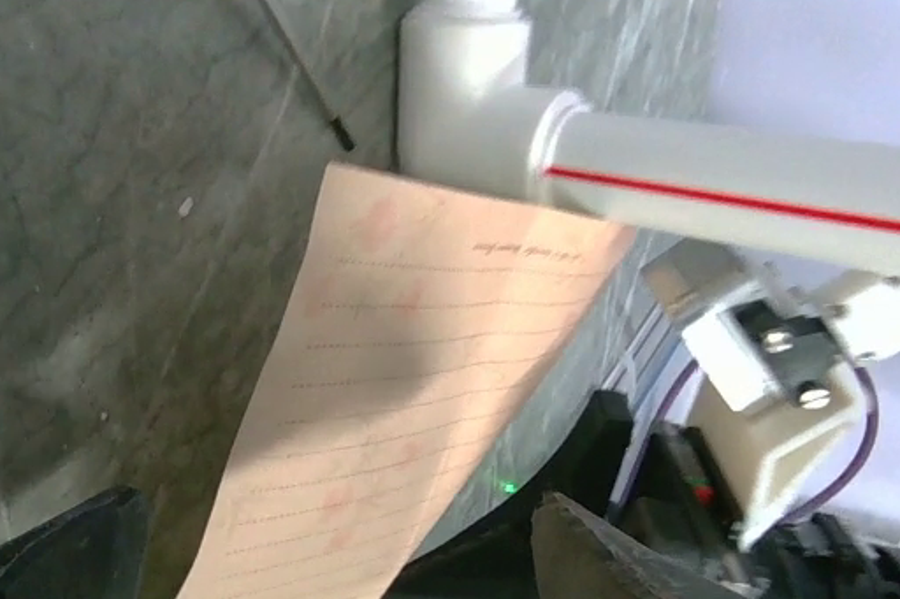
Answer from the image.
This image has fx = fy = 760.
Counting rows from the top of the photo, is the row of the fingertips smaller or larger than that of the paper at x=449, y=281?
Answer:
Larger.
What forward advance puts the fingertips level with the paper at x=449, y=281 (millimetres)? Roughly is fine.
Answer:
40 millimetres.
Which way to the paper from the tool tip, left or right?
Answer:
Right.
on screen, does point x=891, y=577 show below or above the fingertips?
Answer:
Below.
